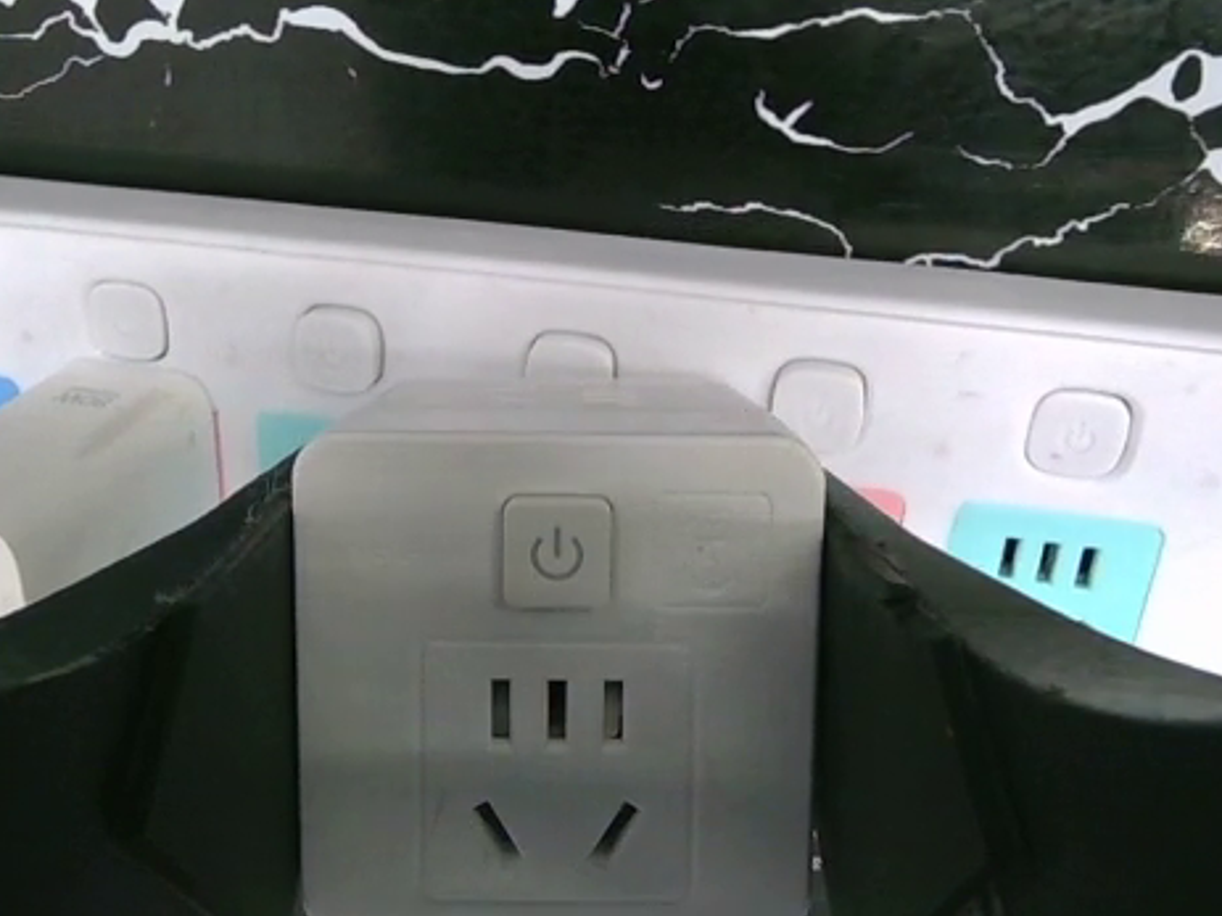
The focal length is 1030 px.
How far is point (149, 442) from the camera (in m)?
0.17
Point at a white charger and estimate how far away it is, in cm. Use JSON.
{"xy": [558, 576], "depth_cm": 11.5}
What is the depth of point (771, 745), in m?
0.12
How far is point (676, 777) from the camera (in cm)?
11.7
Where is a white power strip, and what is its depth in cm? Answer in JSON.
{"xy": [1191, 471], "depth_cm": 16.6}
